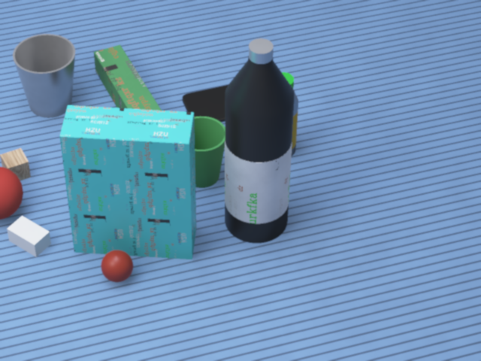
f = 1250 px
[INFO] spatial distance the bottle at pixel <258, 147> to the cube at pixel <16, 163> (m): 0.39
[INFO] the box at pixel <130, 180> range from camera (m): 1.59
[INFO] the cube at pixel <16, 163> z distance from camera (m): 1.78
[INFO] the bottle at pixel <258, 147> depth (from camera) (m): 1.59
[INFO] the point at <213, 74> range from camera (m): 1.97
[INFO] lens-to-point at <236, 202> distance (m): 1.67
